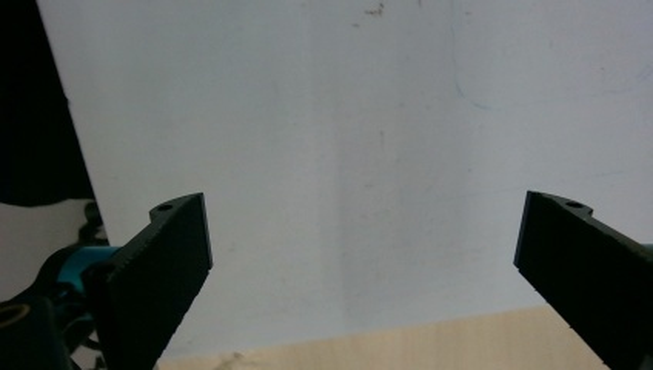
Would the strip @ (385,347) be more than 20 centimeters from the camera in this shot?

Yep.

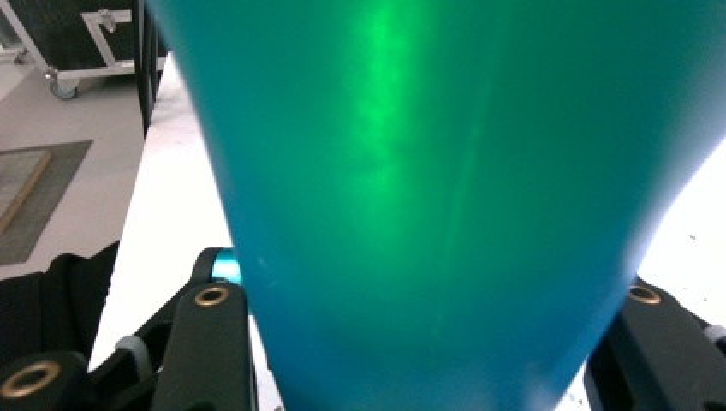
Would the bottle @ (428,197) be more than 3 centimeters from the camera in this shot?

Yep.

